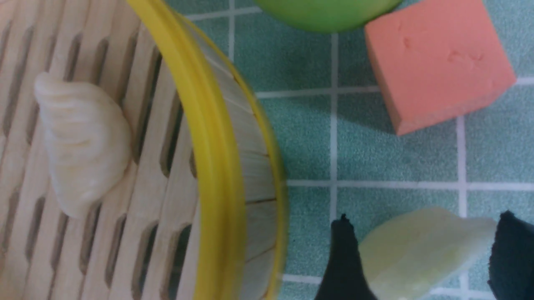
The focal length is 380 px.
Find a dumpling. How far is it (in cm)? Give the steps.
Location: (88, 132)
Edge pixels: (45, 148), (130, 132)
Apparent span = sqrt((130 - 45)**2 + (148 - 132)**2) = 86 px
Actual span ~ 3.7 cm
Distance from the camera = focal length * actual span / apparent span = 380 * 3.7 / 86 = 16.3 cm
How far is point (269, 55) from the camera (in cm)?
19.2
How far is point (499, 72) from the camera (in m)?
0.122
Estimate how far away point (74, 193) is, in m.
0.157
